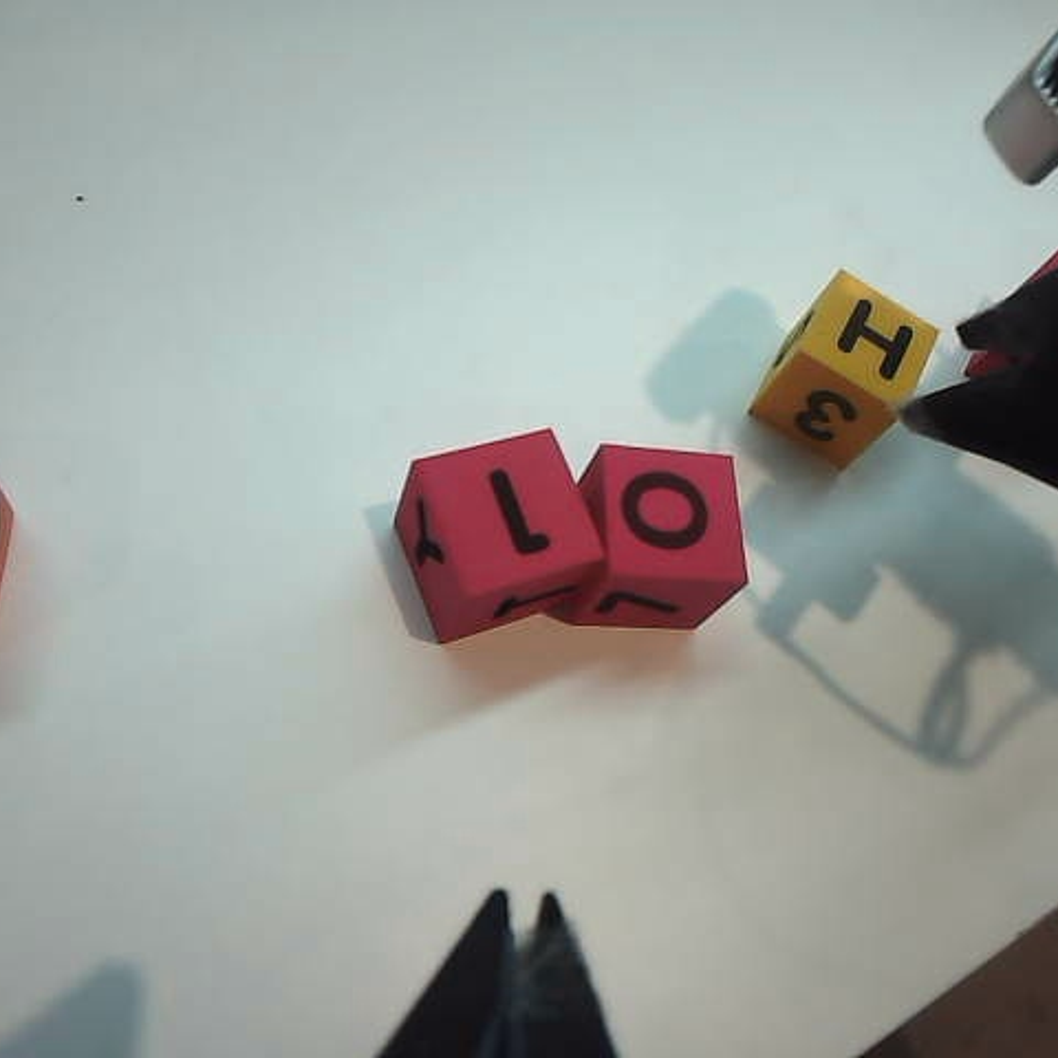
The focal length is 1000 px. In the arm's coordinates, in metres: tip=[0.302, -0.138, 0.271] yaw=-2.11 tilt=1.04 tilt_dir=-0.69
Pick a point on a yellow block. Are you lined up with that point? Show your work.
Yellow block: at (843, 364)
Spot straight below the gripper: (384, 1045)
Gap right in the image ≈ 0.144 m
Gap up in the image ≈ 0.241 m
Image right, in the arm's axes = (cos(yaw), sin(yaw)) = (cos(-2.11), sin(-2.11)) = (-0.513, -0.858)
Image up, in the arm's axes = (-sin(yaw), cos(yaw)) = (0.858, -0.513)
Move = gap right * image right + gap up * image up = 0.144 * (-0.513, -0.858) + 0.241 * (0.858, -0.513) = (0.133, -0.247) m
Goal = tip + move = (0.302, -0.138) + (0.133, -0.247) = (0.435, -0.385) m
Distance to move = sqrt(0.133^2 + (-0.247)^2) = 0.281 m
Lined up (within 0.02 m)? 0.281 >= 0.02, so no
